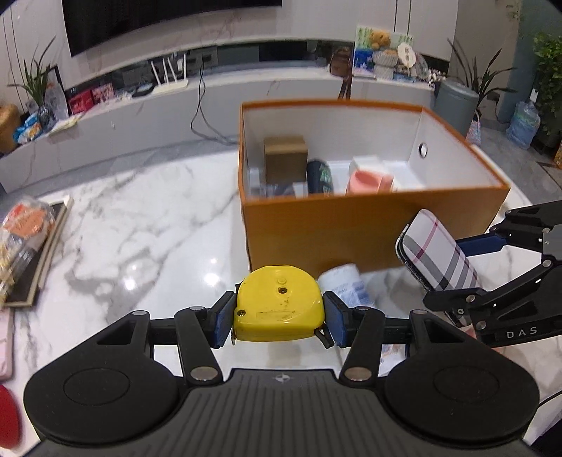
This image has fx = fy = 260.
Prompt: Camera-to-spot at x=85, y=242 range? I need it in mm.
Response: About 312 mm.

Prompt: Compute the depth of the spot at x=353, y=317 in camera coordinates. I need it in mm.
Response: About 105 mm.

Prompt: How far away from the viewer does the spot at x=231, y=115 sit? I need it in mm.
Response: About 1208 mm.

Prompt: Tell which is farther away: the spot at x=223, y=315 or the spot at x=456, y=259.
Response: The spot at x=456, y=259.

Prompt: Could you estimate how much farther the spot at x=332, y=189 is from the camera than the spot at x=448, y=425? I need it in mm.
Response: About 291 mm.

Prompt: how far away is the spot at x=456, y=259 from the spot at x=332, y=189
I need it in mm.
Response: About 181 mm.

